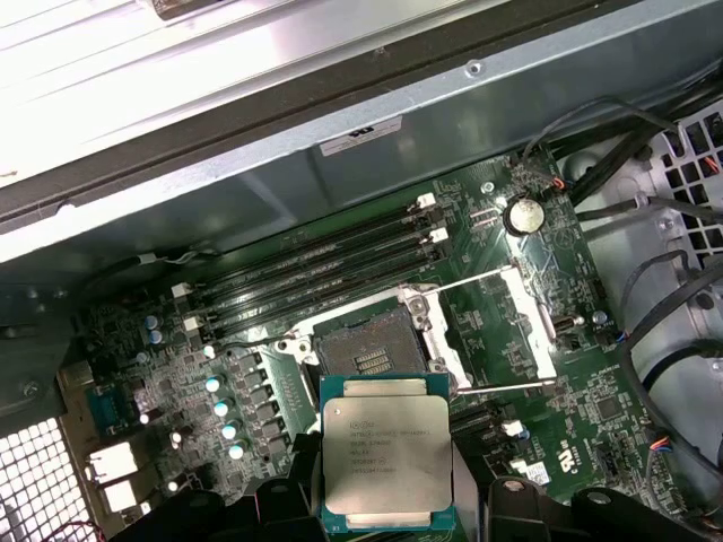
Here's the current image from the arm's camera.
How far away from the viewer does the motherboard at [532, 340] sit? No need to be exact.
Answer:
Depth: 219 millimetres.
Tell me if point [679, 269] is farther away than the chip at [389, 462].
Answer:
yes
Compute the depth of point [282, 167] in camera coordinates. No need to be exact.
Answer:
Maybe 151 millimetres.
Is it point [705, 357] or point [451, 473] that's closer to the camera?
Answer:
That would be point [451, 473].
